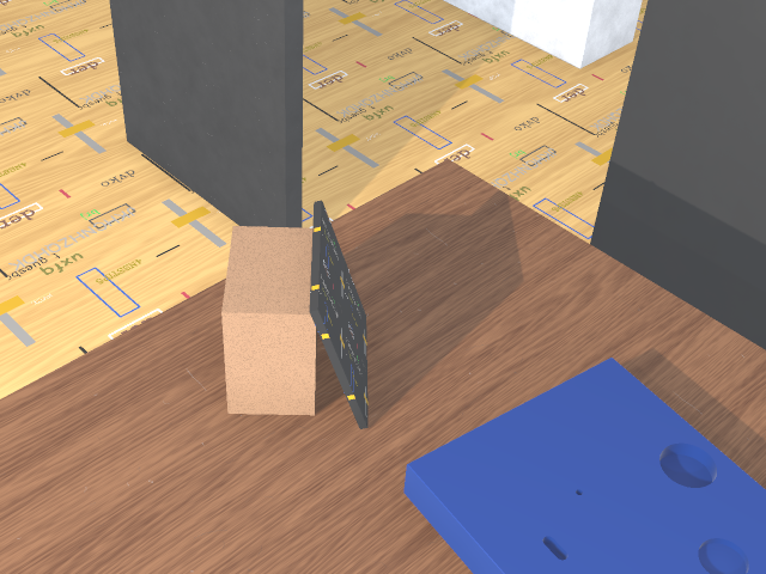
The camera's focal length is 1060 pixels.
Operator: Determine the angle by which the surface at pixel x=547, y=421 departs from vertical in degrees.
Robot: Approximately 90 deg
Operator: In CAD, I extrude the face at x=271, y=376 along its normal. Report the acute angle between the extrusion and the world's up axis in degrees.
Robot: Approximately 90 deg
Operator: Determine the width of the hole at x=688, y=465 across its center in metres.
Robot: Approximately 0.03 m
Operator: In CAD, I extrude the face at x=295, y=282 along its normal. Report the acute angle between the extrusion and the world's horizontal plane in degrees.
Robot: Approximately 90 deg
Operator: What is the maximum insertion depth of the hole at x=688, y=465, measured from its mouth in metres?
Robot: Approximately 0.01 m
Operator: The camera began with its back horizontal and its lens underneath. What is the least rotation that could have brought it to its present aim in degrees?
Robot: Approximately 49 deg
